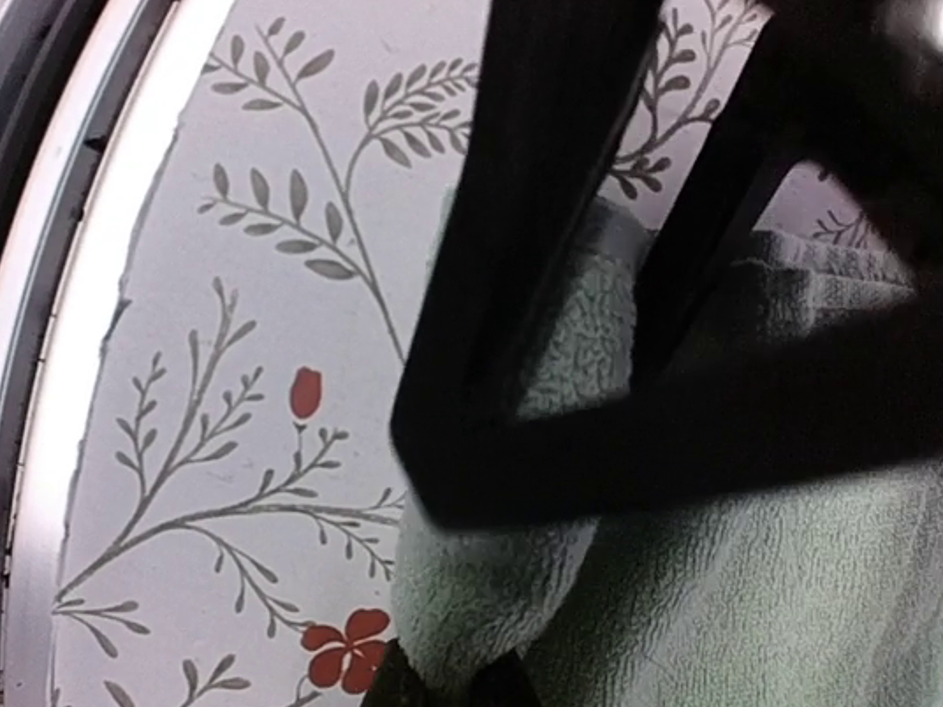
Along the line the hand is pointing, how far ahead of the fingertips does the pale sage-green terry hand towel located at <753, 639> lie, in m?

0.011 meters

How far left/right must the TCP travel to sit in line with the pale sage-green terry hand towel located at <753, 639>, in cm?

6.8 centimeters to the right

